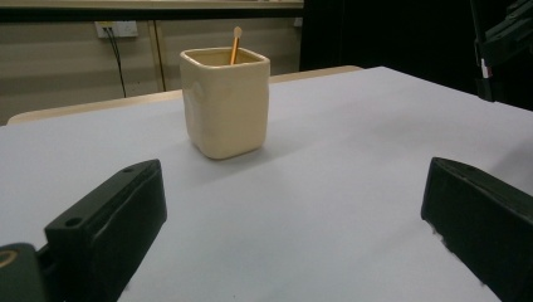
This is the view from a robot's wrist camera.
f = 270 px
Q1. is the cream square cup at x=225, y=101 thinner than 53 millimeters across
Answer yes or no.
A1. No.

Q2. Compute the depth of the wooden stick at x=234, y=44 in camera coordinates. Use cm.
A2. 33.0 centimeters.

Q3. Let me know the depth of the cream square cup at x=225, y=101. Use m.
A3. 0.277 meters.

